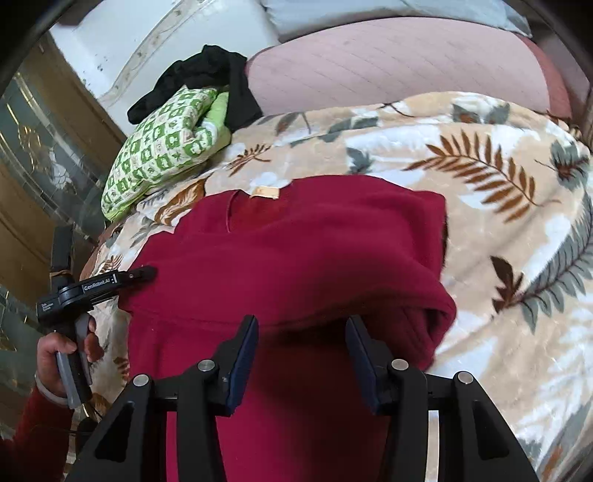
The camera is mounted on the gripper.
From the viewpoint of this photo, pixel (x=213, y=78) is 0.402 metres away.
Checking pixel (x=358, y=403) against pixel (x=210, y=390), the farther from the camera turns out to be pixel (x=358, y=403).
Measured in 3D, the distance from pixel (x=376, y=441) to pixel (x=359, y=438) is 0.012 metres.
